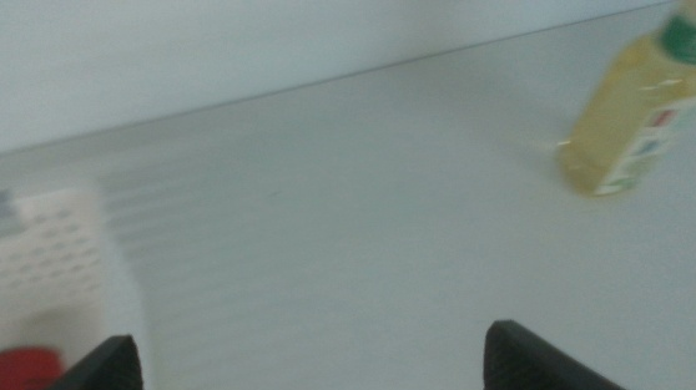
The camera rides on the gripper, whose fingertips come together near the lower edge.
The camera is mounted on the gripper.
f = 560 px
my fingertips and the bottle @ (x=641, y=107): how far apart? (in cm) It's 37.8 centimeters.
